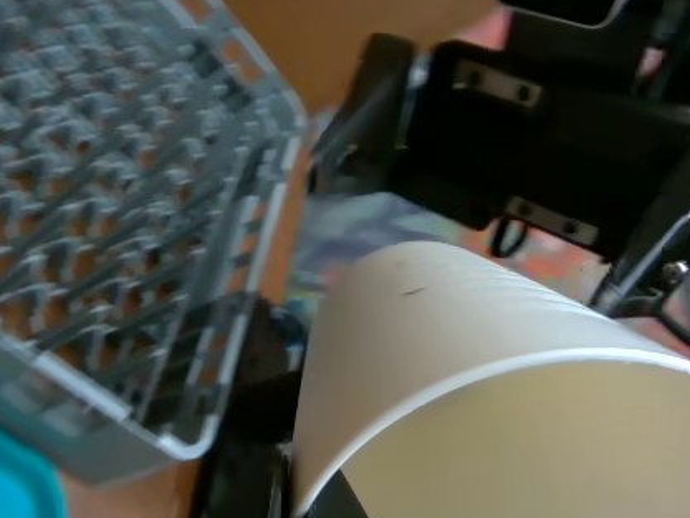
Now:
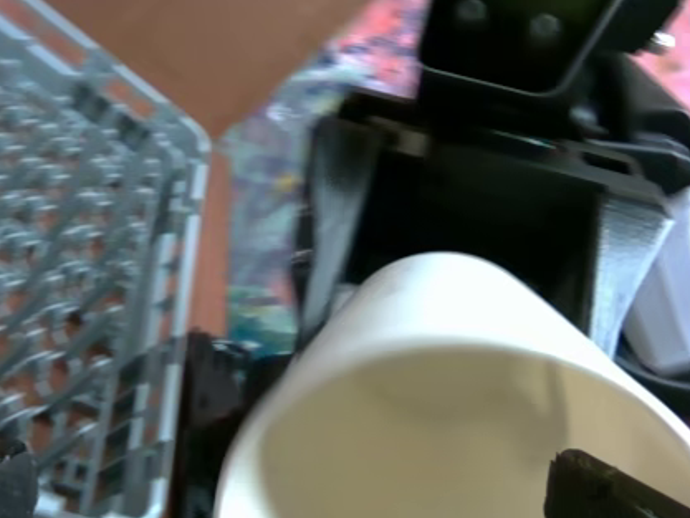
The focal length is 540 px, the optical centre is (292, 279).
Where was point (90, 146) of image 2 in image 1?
[195, 99]
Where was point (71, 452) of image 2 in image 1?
[132, 376]
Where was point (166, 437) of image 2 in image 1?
[224, 381]
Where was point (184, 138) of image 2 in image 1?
[282, 109]
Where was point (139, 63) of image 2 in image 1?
[251, 31]
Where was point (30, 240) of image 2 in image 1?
[129, 174]
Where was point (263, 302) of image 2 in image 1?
[312, 287]
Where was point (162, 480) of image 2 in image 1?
[215, 417]
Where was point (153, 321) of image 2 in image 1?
[225, 274]
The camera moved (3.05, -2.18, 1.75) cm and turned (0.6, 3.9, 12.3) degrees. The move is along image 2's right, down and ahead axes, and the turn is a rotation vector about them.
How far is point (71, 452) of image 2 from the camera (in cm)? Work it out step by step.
Same point in image 1: (132, 376)
Lens distortion: small
Corrected for the turn = (132, 376) rotated by (-0.6, -3.9, -12.3) degrees = (117, 421)
Disparity in x = 117 - 71 = 46 px
Pixels from centre = 117 - 292 = -175 px
Depth = (focal length * move right - pixels from centre * move ahead) / disparity = (540 * 3.05 - (-175) * 1.75) / 46 = (1647 - (-306.25)) / 46 = 1953.25 / 46 = 42.5 cm
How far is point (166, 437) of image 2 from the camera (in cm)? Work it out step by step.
Same point in image 1: (224, 381)
Lens distortion: small
Corrected for the turn = (224, 381) rotated by (-0.6, -3.9, -12.3) degrees = (211, 404)
Disparity in x = 211 - 166 = 45 px
Pixels from centre = 211 - 292 = -81 px
Depth = (focal length * move right - pixels from centre * move ahead) / disparity = (540 * 3.05 - (-81) * 1.75) / 45 = (1647 - (-141.75)) / 45 = 1788.75 / 45 = 39.8 cm
